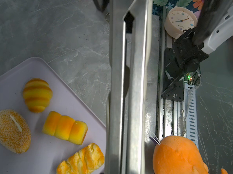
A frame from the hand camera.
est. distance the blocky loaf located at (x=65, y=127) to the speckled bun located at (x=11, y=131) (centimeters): 12
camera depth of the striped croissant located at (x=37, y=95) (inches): 13
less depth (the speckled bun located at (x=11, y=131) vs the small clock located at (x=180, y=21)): speckled bun
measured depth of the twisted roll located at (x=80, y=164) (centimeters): 30
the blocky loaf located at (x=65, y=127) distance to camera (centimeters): 30
